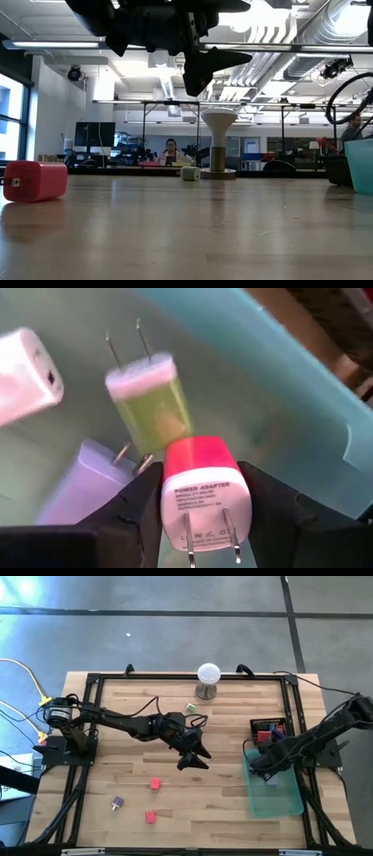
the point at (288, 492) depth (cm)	7.7
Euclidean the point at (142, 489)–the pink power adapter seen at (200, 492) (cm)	1.8
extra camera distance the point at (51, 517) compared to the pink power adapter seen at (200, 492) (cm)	3.4
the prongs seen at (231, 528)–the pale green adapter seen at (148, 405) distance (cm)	5.2
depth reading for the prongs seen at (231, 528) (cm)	8.1
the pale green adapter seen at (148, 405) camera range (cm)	9.6
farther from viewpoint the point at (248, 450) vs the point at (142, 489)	point at (248, 450)
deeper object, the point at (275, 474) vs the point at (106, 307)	point at (275, 474)
